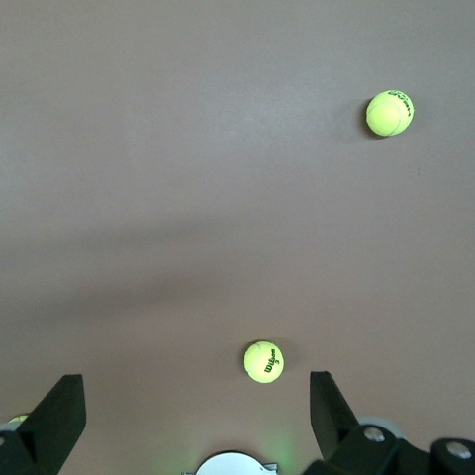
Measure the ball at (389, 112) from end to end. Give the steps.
Physical size ≈ 6.5 cm
Edges: (380, 93), (399, 132)
Size in pixels = √((399 − 380)² + (132 − 93)²) = 43 px
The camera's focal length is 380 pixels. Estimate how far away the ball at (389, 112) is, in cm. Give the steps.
Depth = focal length × physical size ÷ size in pixels = 380 × 6.5 ÷ 43 = 57.4 cm
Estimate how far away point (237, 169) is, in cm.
62.9
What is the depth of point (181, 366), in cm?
70.1
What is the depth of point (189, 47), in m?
0.59
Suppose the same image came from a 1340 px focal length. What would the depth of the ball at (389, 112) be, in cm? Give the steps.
Depth = focal length × physical size ÷ size in pixels = 1340 × 6.5 ÷ 43 = 202.6 cm
